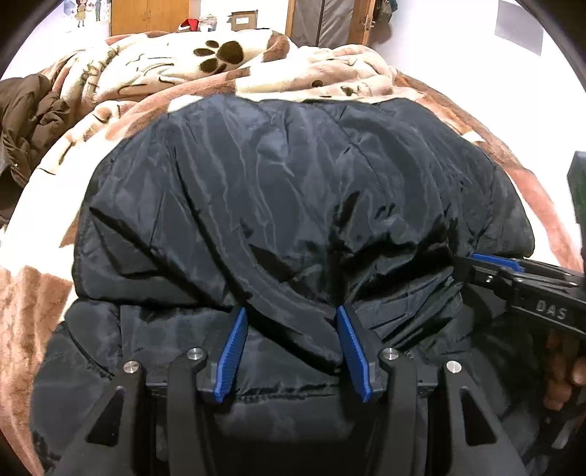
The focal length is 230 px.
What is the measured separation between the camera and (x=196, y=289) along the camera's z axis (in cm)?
11.0

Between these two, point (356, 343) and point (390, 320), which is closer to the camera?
point (356, 343)

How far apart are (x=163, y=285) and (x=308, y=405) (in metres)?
0.097

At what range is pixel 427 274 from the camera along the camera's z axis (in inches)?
4.96

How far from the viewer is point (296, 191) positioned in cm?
11.8

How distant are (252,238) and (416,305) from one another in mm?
103

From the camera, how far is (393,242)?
114mm

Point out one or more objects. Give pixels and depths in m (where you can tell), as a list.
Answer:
- black puffer jacket [293, 190]: 0.119 m
- brown coat [26, 121]
- paw-print blanket [219, 59]

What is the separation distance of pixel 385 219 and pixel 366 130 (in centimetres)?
7.5

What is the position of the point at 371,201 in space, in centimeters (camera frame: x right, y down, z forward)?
(4.5, -2.7, 11.7)

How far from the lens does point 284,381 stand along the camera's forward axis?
0.093m

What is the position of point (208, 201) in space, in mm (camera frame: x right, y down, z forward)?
(-44, -27, 114)

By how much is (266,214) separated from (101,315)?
11.1 centimetres

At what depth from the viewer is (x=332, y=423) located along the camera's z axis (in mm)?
81

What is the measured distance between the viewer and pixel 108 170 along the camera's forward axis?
0.419 ft

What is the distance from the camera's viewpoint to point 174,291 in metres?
0.110

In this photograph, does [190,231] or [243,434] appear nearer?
[243,434]

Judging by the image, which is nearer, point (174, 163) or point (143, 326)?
point (143, 326)
